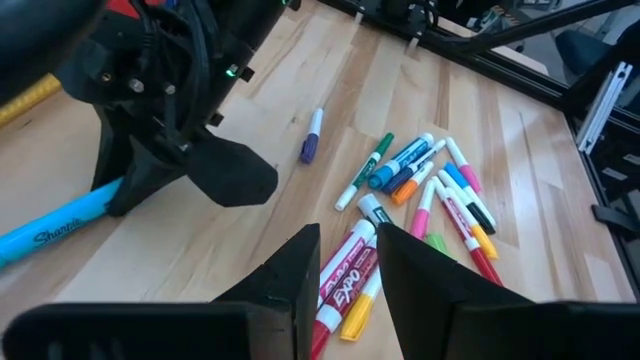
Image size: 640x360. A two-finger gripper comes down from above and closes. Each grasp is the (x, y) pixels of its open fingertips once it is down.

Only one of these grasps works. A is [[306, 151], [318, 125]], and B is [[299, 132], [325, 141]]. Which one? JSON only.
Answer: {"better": "B", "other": "too_narrow"}

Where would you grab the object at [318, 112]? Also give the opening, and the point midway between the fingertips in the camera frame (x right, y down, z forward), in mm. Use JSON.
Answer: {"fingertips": [[298, 131], [327, 141]], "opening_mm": 33, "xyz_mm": [-10, -51, 356]}

